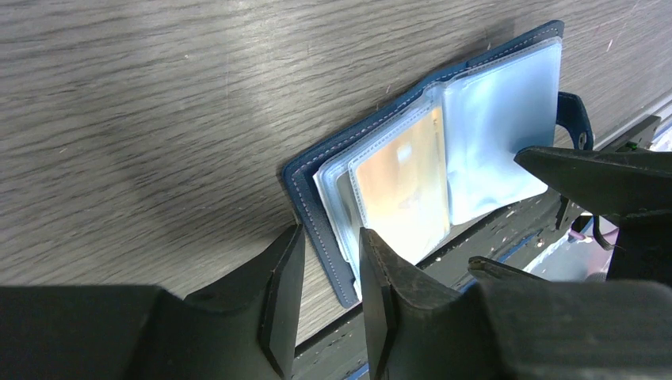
Is my end effector aligned on the card holder near (299, 170) inside 0.05 metres?
Options: Yes | No
Yes
From the tips of the fingers, how far forward along the approach axis is the card holder near (299, 170)?
0.011 metres
